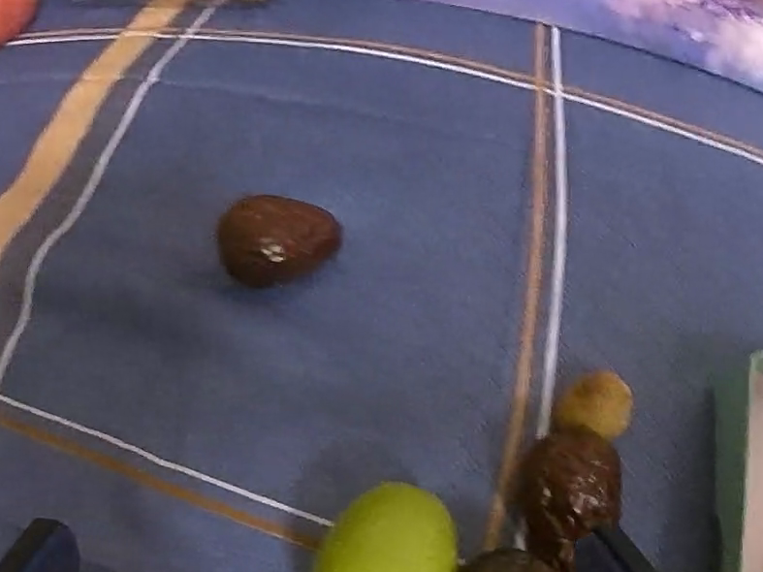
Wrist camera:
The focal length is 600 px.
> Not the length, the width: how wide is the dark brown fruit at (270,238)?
4.4 centimetres
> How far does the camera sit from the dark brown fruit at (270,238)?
20.5 centimetres
